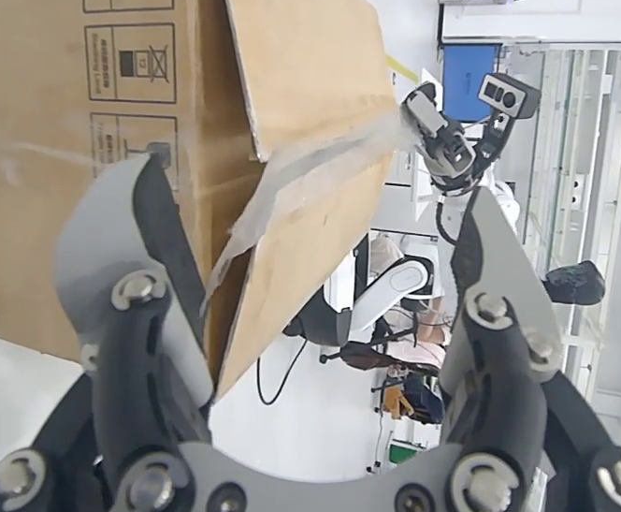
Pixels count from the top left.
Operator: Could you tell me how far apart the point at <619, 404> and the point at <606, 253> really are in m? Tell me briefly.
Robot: About 2.080 m apart.
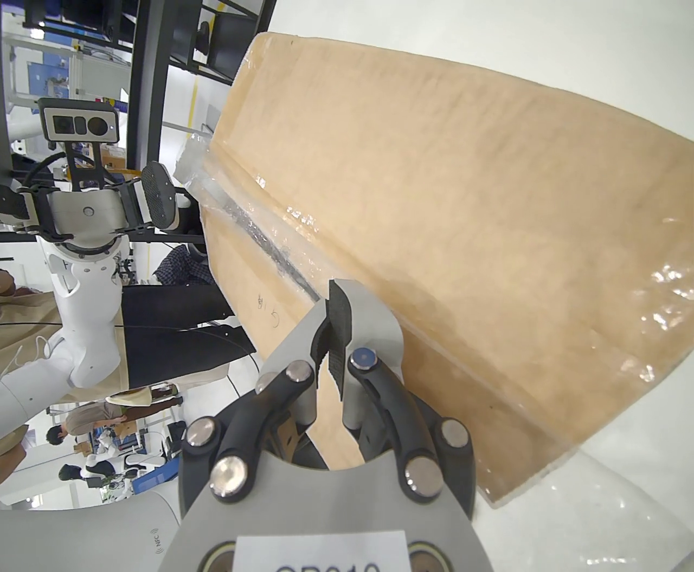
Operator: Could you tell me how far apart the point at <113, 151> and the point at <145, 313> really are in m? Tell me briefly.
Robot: About 1.394 m apart.
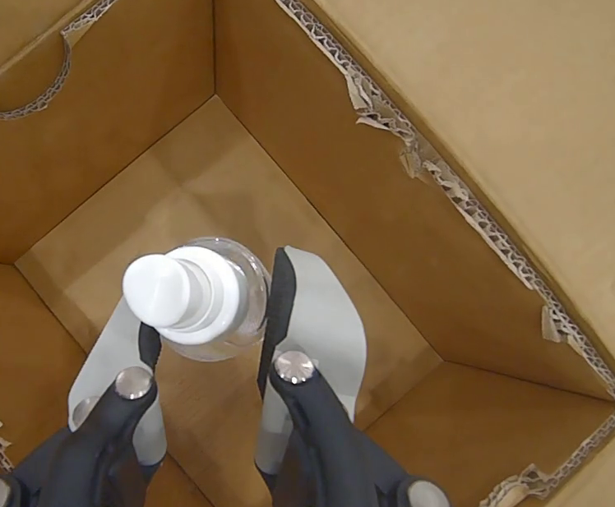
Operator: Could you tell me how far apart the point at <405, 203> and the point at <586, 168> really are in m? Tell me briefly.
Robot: About 0.078 m apart.
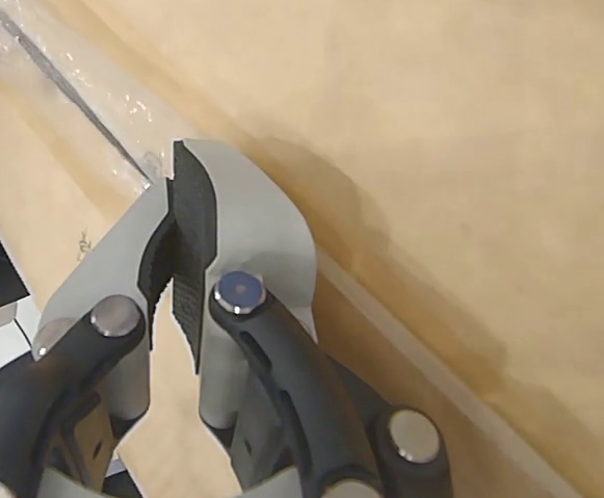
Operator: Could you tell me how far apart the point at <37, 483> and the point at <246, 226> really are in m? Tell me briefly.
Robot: About 0.049 m apart.
